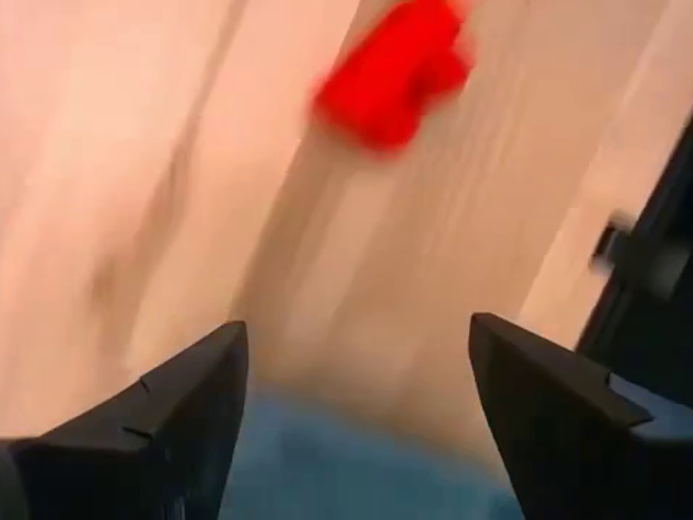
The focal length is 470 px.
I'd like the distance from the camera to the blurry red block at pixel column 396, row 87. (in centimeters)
18.5 centimeters

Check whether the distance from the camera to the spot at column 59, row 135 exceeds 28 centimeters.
no

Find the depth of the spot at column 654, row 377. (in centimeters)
30.3 centimeters

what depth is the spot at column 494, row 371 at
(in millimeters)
94 millimeters

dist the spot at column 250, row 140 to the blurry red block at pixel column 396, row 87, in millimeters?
63 millimeters

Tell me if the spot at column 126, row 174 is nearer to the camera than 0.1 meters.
no

